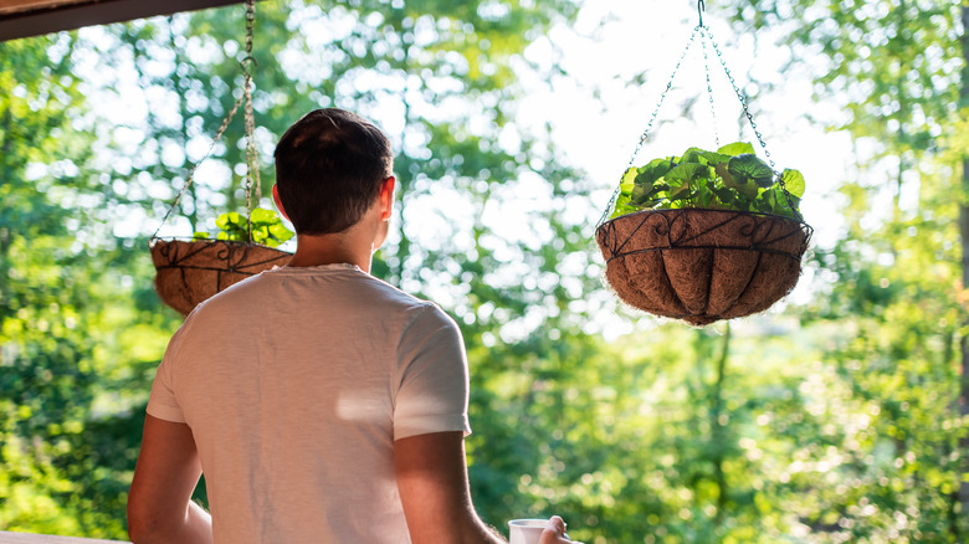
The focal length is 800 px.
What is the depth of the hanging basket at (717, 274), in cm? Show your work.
Endpoints: (596, 238), (810, 238)
True size ~ 27.3 cm
Size in the image = 810 - 596 = 214 px
Distance = focal length * true size / size in the image = 800 * 27.3 / 214 = 102.1 cm
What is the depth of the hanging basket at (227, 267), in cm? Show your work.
Endpoints: (151, 255), (291, 255)
True size ~ 24.2 cm
Size in the image = 291 - 151 = 140 px
Distance = focal length * true size / size in the image = 800 * 24.2 / 140 = 138.3 cm
